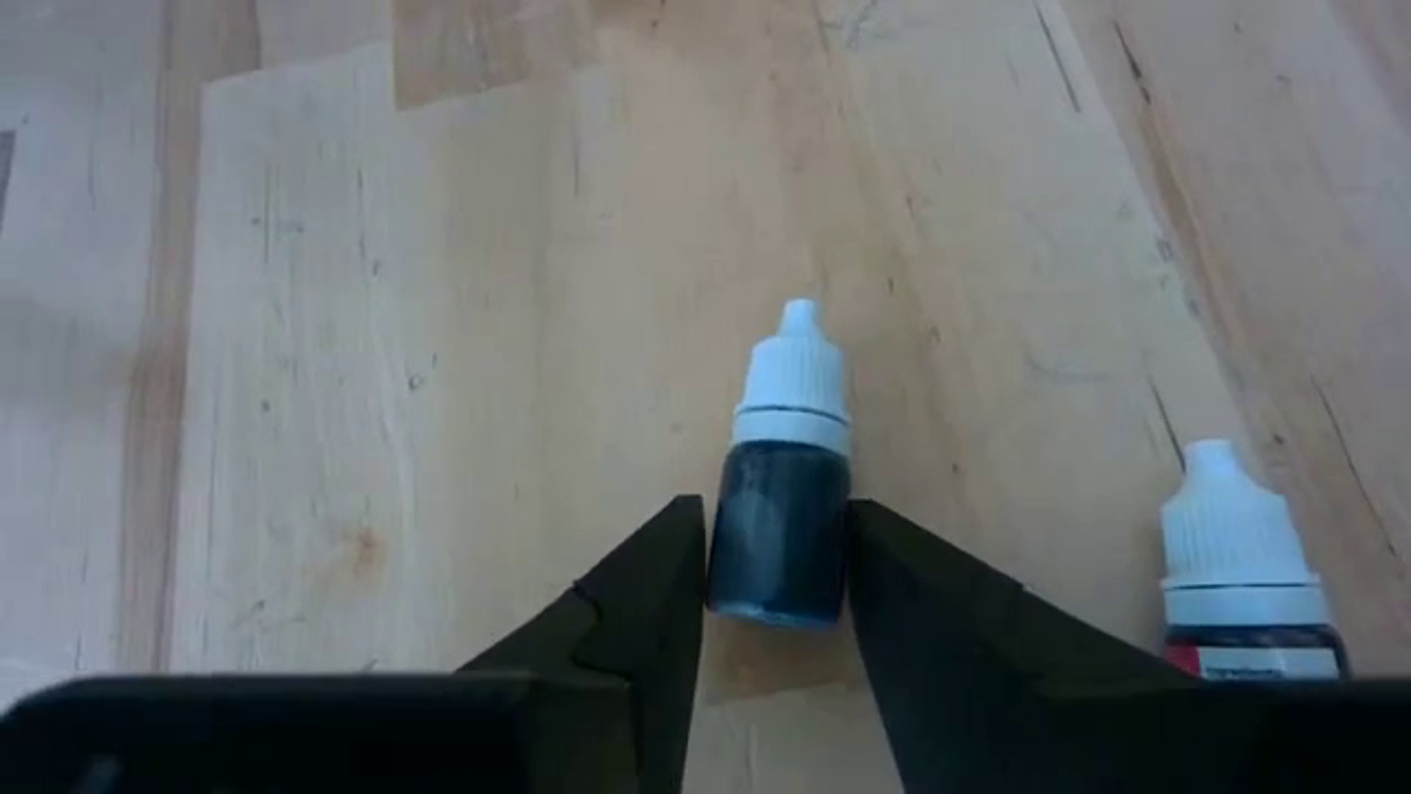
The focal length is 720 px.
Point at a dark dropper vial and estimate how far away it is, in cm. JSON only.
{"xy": [785, 481], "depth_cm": 9.7}
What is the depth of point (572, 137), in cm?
13.7
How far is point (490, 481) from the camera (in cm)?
11.9
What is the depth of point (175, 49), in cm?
15.6
